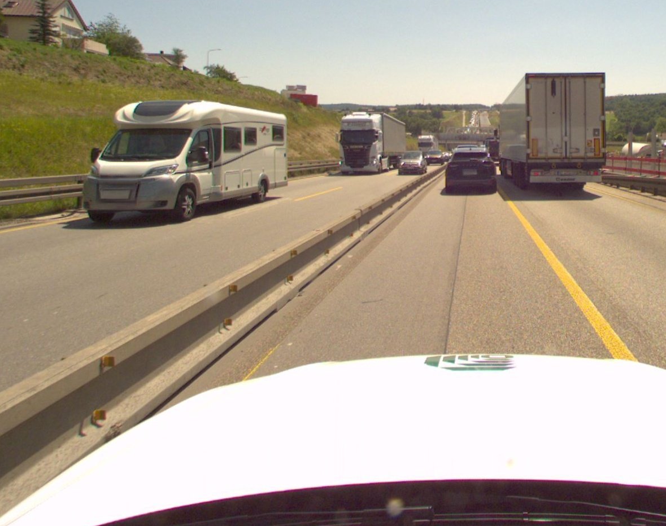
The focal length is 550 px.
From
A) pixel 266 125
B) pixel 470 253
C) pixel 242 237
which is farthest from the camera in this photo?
pixel 266 125

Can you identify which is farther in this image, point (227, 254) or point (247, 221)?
point (247, 221)

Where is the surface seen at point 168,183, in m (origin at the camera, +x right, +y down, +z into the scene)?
(-3.38, -1.77, 12.88)

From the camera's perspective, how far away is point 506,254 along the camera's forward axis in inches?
305

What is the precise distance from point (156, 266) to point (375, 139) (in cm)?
2788

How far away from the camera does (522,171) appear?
61.7 feet

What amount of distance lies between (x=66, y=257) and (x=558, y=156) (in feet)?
43.2

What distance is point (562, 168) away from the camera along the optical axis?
759 inches

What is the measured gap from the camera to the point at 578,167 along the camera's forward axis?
673 inches

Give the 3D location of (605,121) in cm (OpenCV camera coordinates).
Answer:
(854, -421, 1546)

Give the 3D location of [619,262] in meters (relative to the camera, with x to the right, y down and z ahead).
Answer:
(3.74, 0.07, 6.69)

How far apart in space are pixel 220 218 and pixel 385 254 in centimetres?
622

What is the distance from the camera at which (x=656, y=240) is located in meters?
8.02

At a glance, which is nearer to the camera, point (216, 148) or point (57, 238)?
point (57, 238)

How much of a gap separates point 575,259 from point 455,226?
3.85m

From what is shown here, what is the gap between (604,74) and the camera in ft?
49.8

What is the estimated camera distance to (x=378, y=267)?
23.8 ft

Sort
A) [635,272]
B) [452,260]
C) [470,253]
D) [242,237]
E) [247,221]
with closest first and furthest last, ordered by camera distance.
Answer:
[635,272], [452,260], [470,253], [242,237], [247,221]

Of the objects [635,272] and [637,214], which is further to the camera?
[637,214]

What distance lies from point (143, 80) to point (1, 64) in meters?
15.6

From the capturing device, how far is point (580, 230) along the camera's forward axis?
371 inches

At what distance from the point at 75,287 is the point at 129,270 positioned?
2.83ft

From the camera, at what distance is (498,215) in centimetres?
1197
